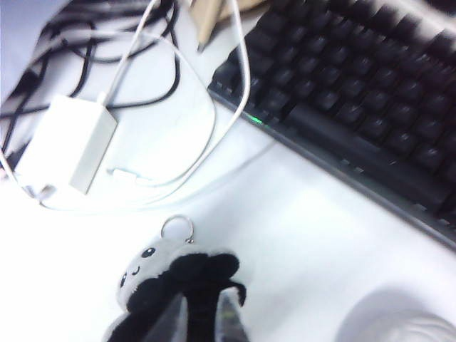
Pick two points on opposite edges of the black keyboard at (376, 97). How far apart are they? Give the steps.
Actual span ≈ 12.4 cm
Edge pixels: (332, 170), (416, 32)
Span in the image = √((416 - 332)² + (170 - 32)²) = 162 px
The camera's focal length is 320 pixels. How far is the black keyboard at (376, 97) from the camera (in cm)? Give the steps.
Distance = focal length × actual span / span in the image = 320 × 12.4 / 162 = 24.5 cm
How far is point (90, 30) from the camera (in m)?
0.32
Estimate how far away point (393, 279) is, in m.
0.22
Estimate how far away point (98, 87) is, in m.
0.30
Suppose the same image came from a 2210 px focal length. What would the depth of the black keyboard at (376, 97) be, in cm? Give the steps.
Distance = focal length × actual span / span in the image = 2210 × 12.4 / 162 = 169.2 cm
